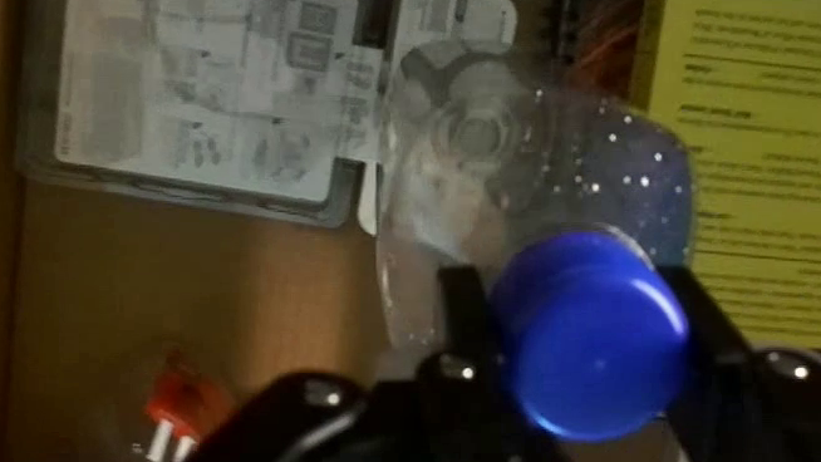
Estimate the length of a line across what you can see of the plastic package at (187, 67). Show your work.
Physical size ≈ 12.4 cm
Opposite edges: (27, 41), (374, 98)
Size in the image = √((374 - 27)² + (98 - 41)²) = 352 px
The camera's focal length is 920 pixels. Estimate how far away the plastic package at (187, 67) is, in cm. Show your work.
Depth = focal length · physical size / size in the image = 920 · 12.4 / 352 = 32.4 cm
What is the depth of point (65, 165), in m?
0.337
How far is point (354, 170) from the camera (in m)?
0.354
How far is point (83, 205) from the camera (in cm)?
36.3
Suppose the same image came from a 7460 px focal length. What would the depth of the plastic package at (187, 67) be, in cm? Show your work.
Depth = focal length · physical size / size in the image = 7460 · 12.4 / 352 = 262.8 cm
